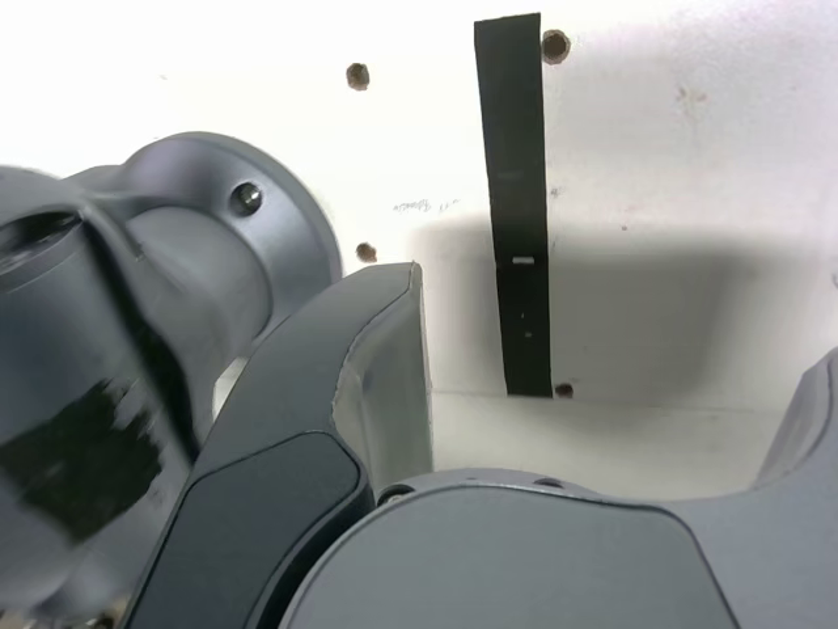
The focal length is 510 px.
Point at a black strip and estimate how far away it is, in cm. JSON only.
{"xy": [507, 45], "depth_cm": 15.6}
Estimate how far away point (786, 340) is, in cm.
18.4
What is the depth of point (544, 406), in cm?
23.1
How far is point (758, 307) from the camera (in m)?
0.180
